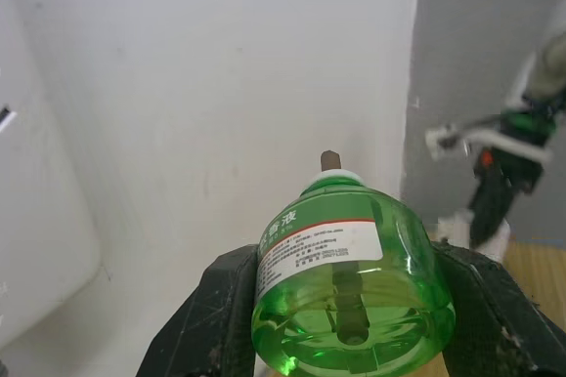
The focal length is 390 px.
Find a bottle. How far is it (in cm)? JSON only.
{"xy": [355, 311], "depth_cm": 7.2}
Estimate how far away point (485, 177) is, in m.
0.31
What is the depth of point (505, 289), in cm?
6.9
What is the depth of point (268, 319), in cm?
7.4
